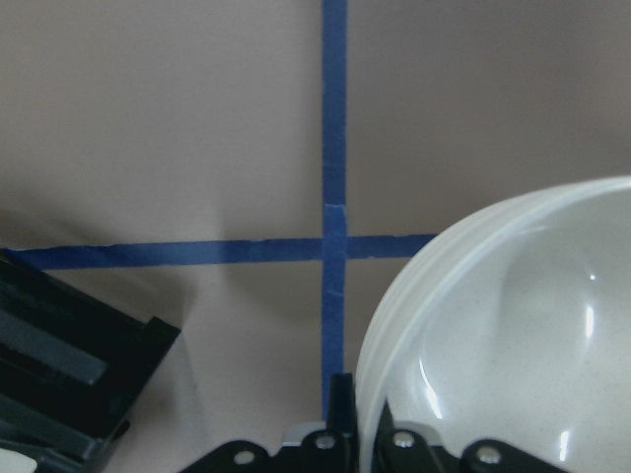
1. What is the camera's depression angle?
80°.
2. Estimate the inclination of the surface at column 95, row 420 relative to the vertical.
4°.
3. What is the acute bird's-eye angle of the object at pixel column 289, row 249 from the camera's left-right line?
1°.
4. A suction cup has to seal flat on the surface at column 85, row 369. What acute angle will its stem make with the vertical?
33°.
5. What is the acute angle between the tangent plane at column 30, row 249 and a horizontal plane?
0°.
